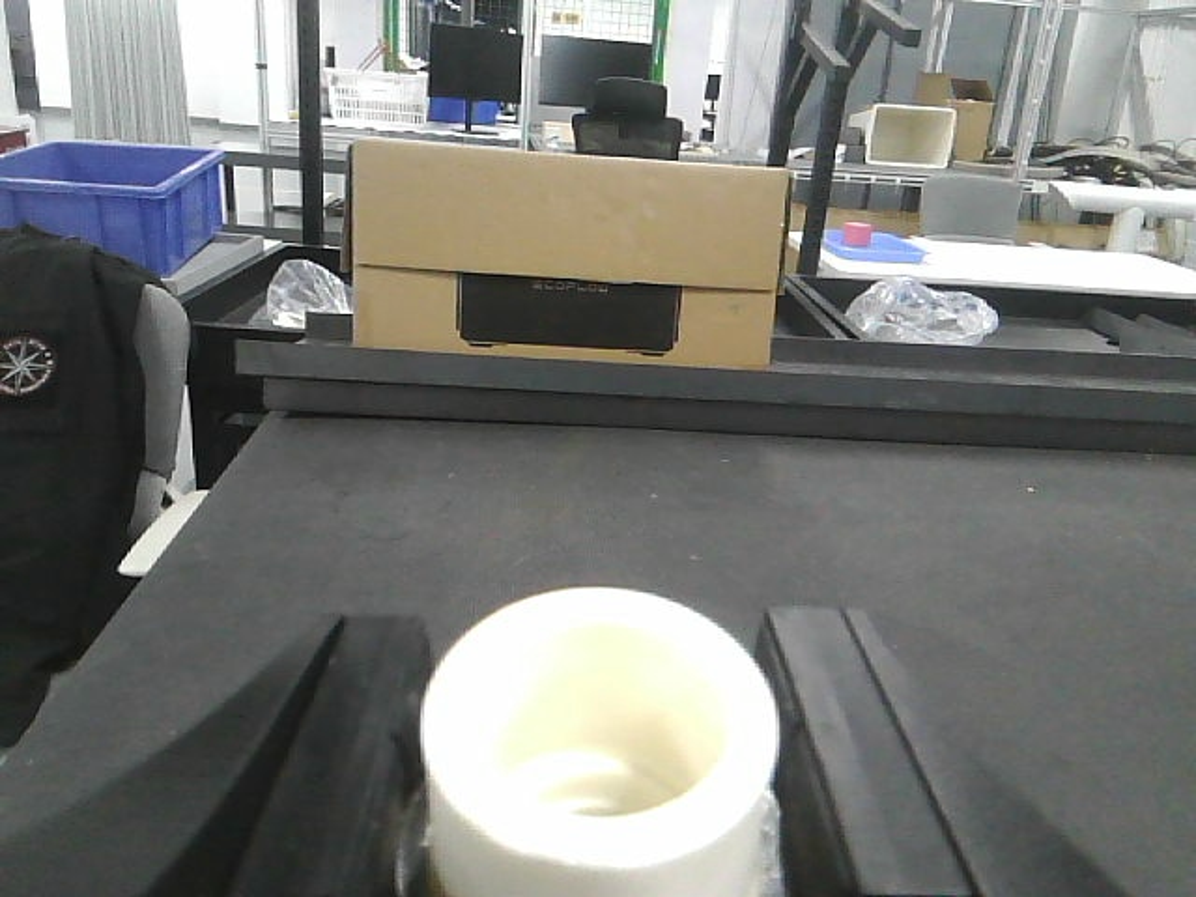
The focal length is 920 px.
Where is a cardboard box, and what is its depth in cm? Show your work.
Location: (565, 255)
Endpoints: (346, 241), (782, 271)
Size in pixels = sqrt((782 - 346)^2 + (271 - 241)^2) = 437 px
True size: about 45.4 cm
Depth = focal length * true size / size in pixels = 920 * 45.4 / 437 = 95.6 cm
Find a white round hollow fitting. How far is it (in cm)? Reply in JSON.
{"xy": [598, 739], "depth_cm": 10.1}
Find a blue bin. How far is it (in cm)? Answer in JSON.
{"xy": [114, 199], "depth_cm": 138.0}
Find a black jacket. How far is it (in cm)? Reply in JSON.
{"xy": [66, 466], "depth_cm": 103.1}
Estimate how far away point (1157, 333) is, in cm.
178.3
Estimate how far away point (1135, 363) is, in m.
1.174
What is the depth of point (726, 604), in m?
0.704
